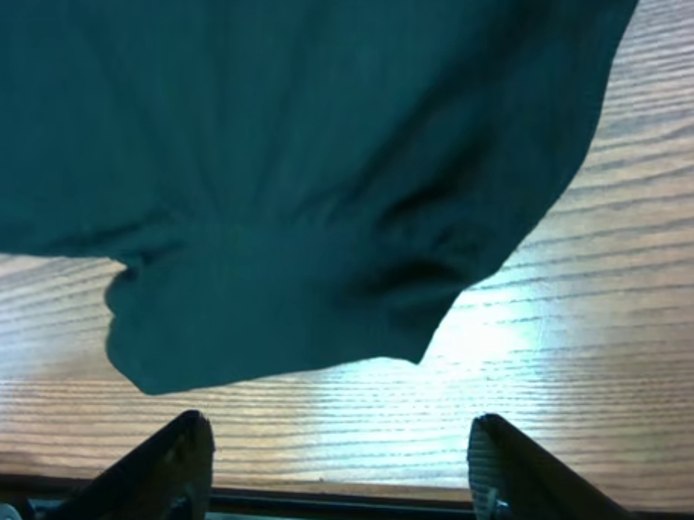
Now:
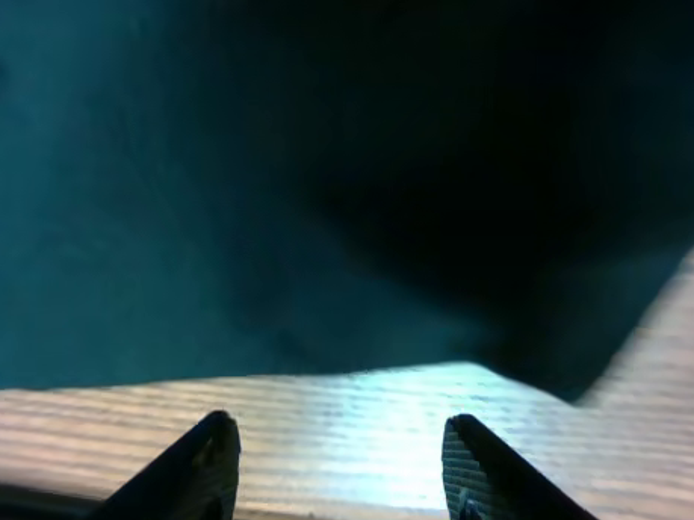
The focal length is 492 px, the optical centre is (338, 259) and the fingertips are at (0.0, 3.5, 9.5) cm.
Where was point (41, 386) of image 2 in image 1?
[183, 388]
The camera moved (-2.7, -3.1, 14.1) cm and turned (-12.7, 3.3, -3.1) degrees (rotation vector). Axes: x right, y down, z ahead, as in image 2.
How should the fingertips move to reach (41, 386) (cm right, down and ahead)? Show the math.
Match in image 1: (183, 388)
Lens distortion: small
With the camera's turn undone = (183, 388) rotated by (12.7, -3.3, 3.1) degrees = (153, 268)
Shift in y = 268 - 386 = -118 px
Pixels from centre = 268 - 259 = 9 px
Depth = (focal length * move down - pixels from centre * move ahead) / shift = (492 * (-3.1) - 9 * 14.1) / (-118) = (-1525.2 - 126.9) / (-118) = -1652.1 / (-118) = 14.0 cm
Right of the camera = (x - centre x) * depth / focal length = (41 - 338) * 14.0 / 492 = -8.5 cm
Down from the camera = (y - centre y) * depth / focal length = (386 - 259) * 14.0 / 492 = 3.6 cm
From the fingertips = (right, down, depth) - fingertips = (-8.5, 3.6, 14.0) - (0.0, 3.5, 9.5) = (-8.5, 0.1, 4.5) cm
Is that point where the fingertips would close? no
